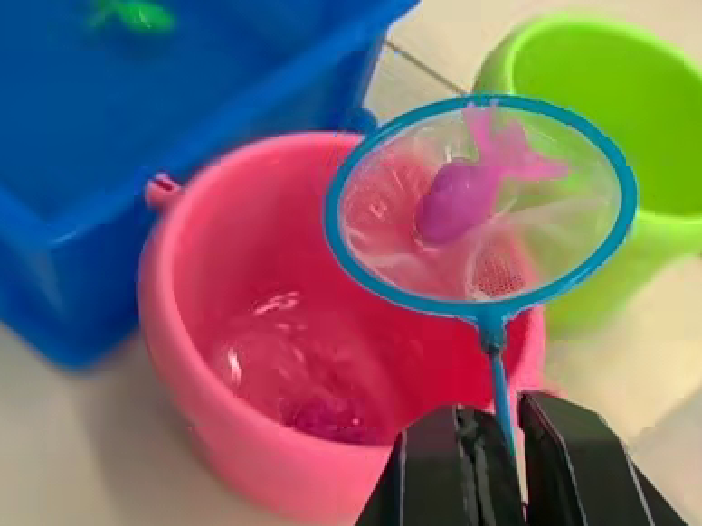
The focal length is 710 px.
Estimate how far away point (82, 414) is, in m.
0.237
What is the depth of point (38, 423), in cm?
23.3
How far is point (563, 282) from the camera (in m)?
0.174
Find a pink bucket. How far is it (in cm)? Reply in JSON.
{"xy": [205, 270], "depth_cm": 21.7}
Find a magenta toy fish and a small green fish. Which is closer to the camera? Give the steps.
Magenta toy fish: pixel (458, 205), depth ≈ 17.8 cm
Small green fish: pixel (145, 17), depth ≈ 31.4 cm
Depths: 17.8 < 31.4
Closer to the camera: magenta toy fish
